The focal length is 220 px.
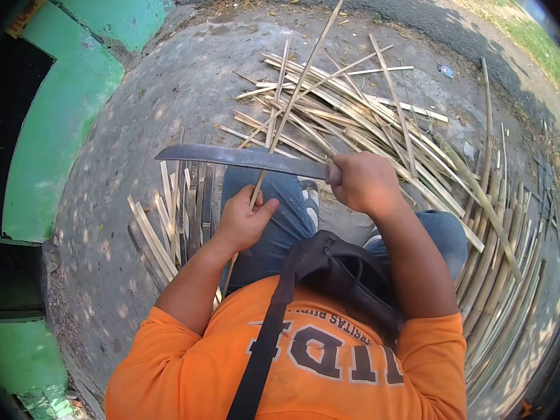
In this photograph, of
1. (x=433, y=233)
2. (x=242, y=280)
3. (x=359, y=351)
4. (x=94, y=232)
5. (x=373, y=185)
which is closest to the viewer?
(x=359, y=351)

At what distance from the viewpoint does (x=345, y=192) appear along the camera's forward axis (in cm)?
31.5

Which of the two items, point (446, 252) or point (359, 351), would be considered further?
point (446, 252)

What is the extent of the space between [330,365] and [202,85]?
1243 mm

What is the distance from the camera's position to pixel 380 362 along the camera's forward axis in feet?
0.668

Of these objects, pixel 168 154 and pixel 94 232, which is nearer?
pixel 168 154

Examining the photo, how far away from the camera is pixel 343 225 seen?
761 millimetres

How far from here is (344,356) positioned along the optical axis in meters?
0.220

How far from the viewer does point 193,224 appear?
78.8 cm

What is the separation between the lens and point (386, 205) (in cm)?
27.9

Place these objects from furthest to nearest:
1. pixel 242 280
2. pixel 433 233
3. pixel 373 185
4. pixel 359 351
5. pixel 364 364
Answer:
pixel 242 280 > pixel 433 233 > pixel 373 185 > pixel 359 351 > pixel 364 364

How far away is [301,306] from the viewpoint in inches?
11.25

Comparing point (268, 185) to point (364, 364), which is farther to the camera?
point (268, 185)

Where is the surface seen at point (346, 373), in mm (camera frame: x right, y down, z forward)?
(79, 194, 192)

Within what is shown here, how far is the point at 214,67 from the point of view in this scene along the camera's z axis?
99.4 centimetres

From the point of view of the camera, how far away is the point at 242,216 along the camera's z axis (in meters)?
0.333

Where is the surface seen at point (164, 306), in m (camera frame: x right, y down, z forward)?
(-0.190, 0.158, 0.291)

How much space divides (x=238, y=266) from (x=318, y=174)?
0.233 meters

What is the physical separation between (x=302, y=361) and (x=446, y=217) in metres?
0.371

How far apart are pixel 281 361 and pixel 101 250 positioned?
3.749ft

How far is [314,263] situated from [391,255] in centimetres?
12.4

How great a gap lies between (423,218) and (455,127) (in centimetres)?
81.0

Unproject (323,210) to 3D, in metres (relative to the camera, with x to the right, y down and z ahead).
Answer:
(0.157, 0.000, 0.778)
